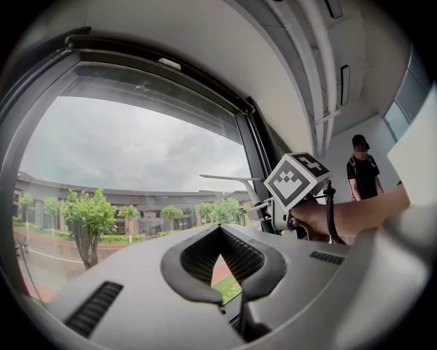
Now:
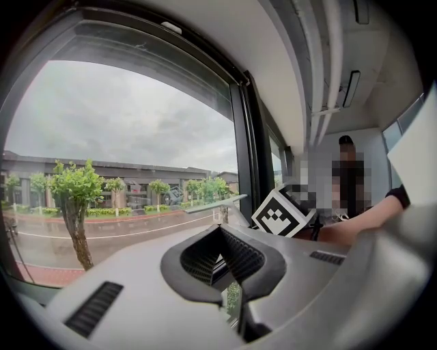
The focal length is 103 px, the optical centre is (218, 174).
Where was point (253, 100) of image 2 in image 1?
[261, 125]
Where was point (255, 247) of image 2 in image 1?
on the gripper
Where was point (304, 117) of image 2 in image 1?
[309, 127]
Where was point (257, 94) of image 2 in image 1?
[264, 119]
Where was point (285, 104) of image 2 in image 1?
[289, 119]
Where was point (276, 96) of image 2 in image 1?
[280, 113]
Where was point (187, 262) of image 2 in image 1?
on the gripper
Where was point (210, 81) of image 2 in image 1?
[216, 112]
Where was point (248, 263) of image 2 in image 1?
on the gripper
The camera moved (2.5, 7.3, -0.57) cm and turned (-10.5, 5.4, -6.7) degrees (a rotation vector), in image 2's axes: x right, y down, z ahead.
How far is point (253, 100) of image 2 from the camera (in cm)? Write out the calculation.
Match in image 1: (261, 125)
Lens distortion: too large to triangulate
Estimated depth ≈ 41.9 cm
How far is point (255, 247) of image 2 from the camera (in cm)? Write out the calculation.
Match in image 1: it moves with the camera, so can't triangulate
Estimated depth ≈ 6.0 cm
